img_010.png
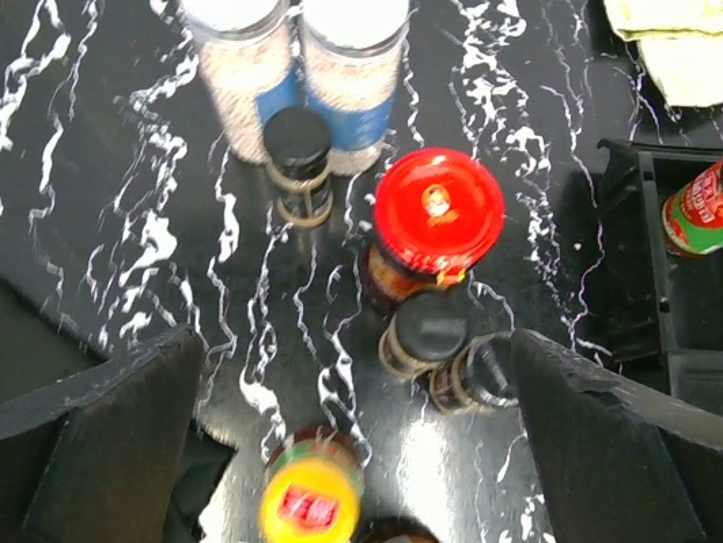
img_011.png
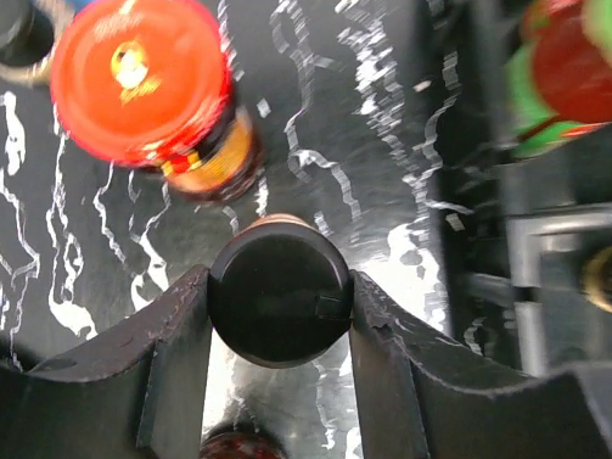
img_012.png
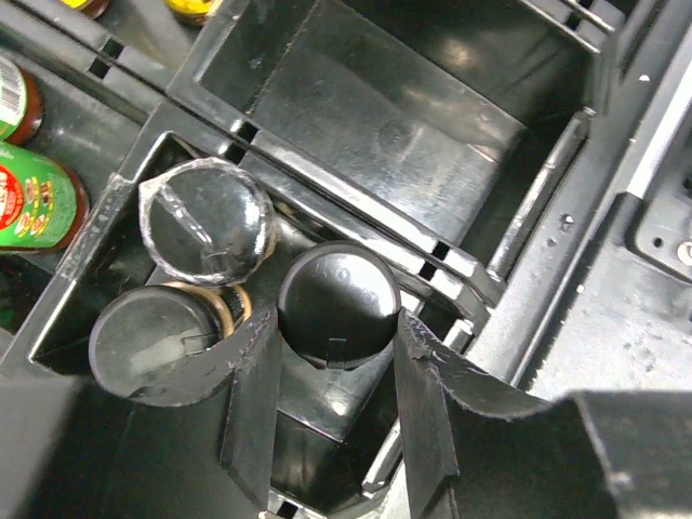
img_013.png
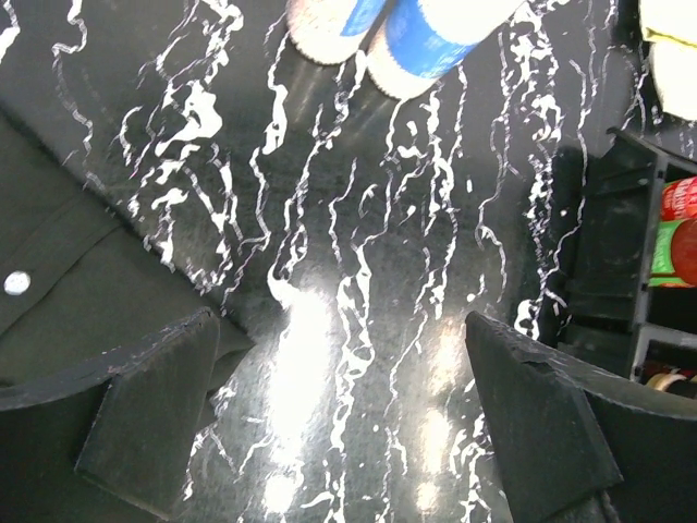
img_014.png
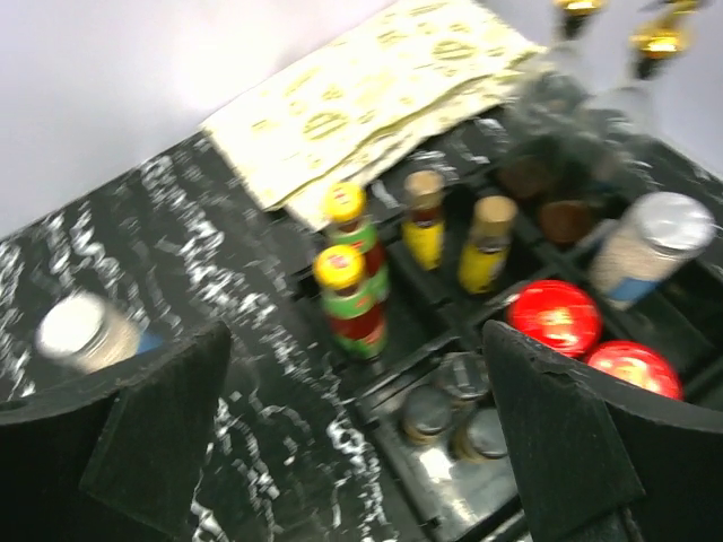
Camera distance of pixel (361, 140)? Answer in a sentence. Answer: Pixel (361, 140) is at a depth of 60.4 cm.
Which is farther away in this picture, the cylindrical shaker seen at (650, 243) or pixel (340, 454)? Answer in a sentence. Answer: Checking the cylindrical shaker seen at (650, 243) against pixel (340, 454), the farther from the camera turns out to be pixel (340, 454).
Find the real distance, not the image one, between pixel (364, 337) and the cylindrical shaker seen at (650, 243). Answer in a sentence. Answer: A string stretched from pixel (364, 337) to the cylindrical shaker seen at (650, 243) would measure 25.8 cm.
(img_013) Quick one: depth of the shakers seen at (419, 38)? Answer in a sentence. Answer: Looking through the camera, the shakers seen at (419, 38) are about 26.9 cm away.
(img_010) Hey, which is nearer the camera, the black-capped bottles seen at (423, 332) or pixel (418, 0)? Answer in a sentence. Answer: In the depth comparison of the black-capped bottles seen at (423, 332) and pixel (418, 0), the closer one is the black-capped bottles seen at (423, 332).
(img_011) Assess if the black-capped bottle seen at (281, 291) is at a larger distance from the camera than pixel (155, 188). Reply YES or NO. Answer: NO.
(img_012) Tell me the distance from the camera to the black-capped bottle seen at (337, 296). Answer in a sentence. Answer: The distance from the camera to the black-capped bottle seen at (337, 296) is 13.4 cm.
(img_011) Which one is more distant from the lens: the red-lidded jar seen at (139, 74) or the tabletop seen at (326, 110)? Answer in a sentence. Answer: Comparing the red-lidded jar seen at (139, 74) with the tabletop seen at (326, 110), the object at greater depth is the tabletop.
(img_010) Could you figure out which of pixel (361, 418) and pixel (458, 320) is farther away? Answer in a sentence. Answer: When pixel (361, 418) and pixel (458, 320) are compared by camera distance, the farther is pixel (361, 418).
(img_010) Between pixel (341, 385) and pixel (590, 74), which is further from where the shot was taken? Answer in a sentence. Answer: Comparing how far pixel (590, 74) and pixel (341, 385) are from the camera, the farther is pixel (590, 74).
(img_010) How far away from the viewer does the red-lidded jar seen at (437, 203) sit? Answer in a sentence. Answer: The distance between the lens and the red-lidded jar seen at (437, 203) is 27.0 cm.
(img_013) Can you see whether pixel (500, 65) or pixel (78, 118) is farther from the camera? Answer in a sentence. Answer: Measured from the camera, the farther of pixel (500, 65) and pixel (78, 118) is pixel (500, 65).
